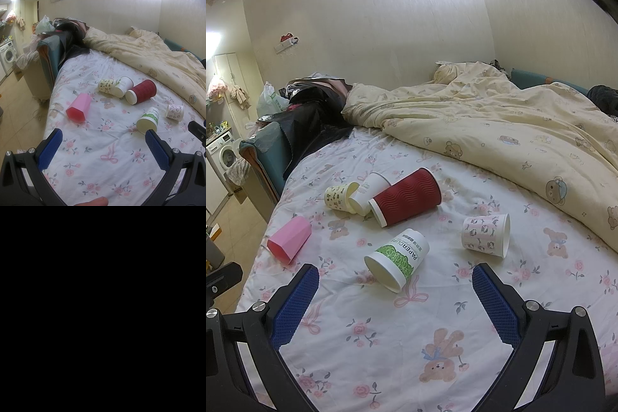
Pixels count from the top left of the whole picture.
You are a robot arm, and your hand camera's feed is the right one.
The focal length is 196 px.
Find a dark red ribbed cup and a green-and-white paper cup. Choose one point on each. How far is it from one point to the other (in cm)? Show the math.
Dark red ribbed cup: at (406, 198), depth ~ 35.9 cm
Green-and-white paper cup: at (398, 259), depth ~ 25.7 cm
Gap across the image ~ 8.9 cm
Depth gap = 35.9 - 25.7 = 10.2 cm
Straight-line distance = sqrt(gap across the image**2 + depth gap**2) = sqrt(8.9**2 + 10.2**2) = 13.5 cm
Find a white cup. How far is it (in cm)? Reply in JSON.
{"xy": [368, 198], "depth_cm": 39.3}
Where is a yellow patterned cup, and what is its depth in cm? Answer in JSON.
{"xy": [337, 197], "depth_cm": 40.3}
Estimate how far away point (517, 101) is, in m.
0.612
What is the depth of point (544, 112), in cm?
48.8
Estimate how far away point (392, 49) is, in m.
1.152
